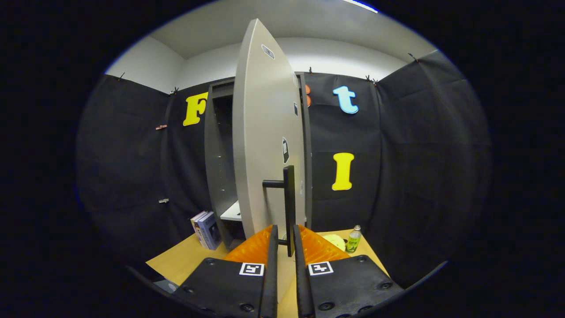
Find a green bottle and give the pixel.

(354, 239)

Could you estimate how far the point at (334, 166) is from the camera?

95.5 centimeters

